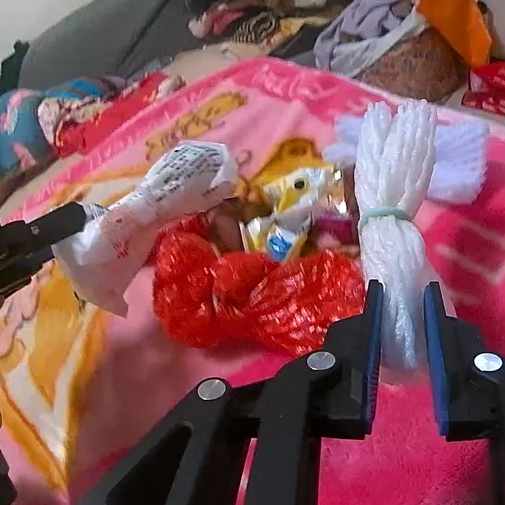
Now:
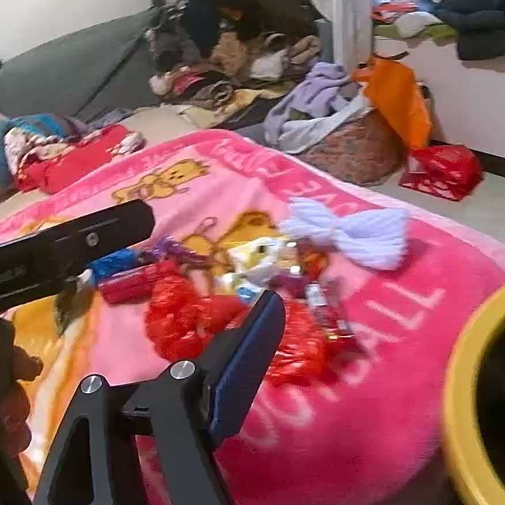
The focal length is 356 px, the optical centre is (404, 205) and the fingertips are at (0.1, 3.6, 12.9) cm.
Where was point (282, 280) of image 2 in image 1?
[326, 223]
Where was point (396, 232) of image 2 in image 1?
[472, 154]
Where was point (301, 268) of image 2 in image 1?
[348, 206]
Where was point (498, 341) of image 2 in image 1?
out of view
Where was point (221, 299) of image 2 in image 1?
[242, 258]
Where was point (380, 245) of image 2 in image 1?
[452, 171]
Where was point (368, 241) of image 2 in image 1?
[437, 166]
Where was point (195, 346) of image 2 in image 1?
[210, 324]
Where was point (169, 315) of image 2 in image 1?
[175, 286]
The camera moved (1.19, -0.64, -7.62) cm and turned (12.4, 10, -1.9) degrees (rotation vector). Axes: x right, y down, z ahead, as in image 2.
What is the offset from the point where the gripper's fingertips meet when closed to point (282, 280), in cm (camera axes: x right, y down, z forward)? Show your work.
In image 1: (326, 223)
Lens distortion: too large to triangulate
Depth ≈ 29.7 cm
Right of the camera ≈ -10.7 cm
Down from the camera ≈ 6.7 cm
Offset = (right, down, depth) - fingertips = (-10.7, 6.7, 29.7) - (0.1, 3.6, 12.9) = (-10.8, 3.1, 16.8) cm
Between the fingers? no
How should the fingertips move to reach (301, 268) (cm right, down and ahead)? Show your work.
In image 1: (348, 206)
Lens distortion: too large to triangulate
Depth ≈ 31.2 cm
Right of the camera ≈ -9.4 cm
Down from the camera ≈ 5.8 cm
Offset = (right, down, depth) - fingertips = (-9.4, 5.8, 31.2) - (0.1, 3.6, 12.9) = (-9.5, 2.2, 18.3) cm
Between the fingers? no
